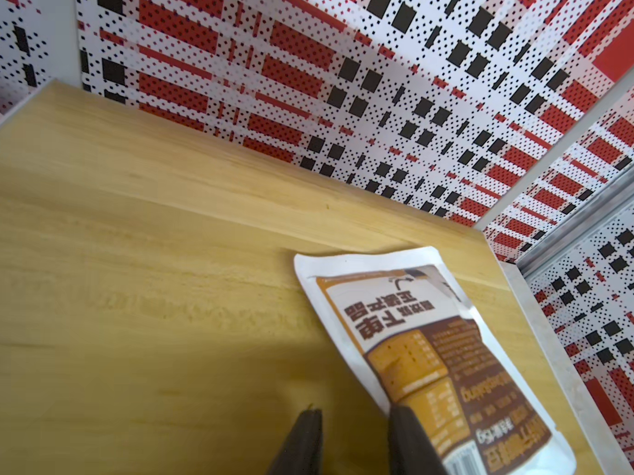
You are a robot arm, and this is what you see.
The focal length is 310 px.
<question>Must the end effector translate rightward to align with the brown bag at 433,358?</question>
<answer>yes</answer>
